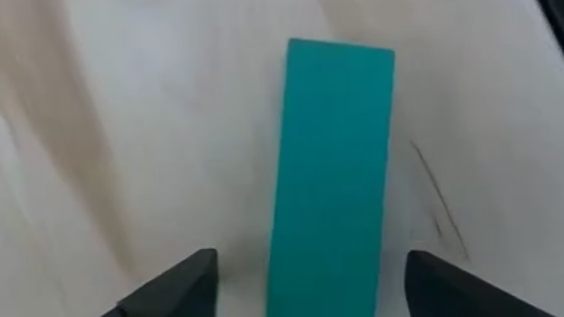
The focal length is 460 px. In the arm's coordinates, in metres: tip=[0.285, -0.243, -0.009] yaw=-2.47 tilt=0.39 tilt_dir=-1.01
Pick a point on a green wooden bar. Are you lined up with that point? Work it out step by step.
Green wooden bar: at (332, 204)
Where the gripper would land: (319, 273)
Gap right in the picture ≈ 0.002 m
Gap up in the picture ≈ 0.017 m
Picture right, in the arm's axes = (cos(yaw), sin(yaw)) = (cos(-2.47), sin(-2.47)) = (-0.783, -0.622)
Picture up, in the arm's axes = (-sin(yaw), cos(yaw)) = (0.622, -0.783)
Move = gap right × picture right + gap up × picture up = 0.002 × (-0.783, -0.622) + 0.017 × (0.622, -0.783) = (0.009, -0.015) m
New position = tip + move = (0.285, -0.243) + (0.009, -0.015) = (0.294, -0.258) m
Length of the move = √(0.009² + (-0.015)²) = 0.017 m
Lined up (within 0.02 m)? 0.017 < 0.02, so yes
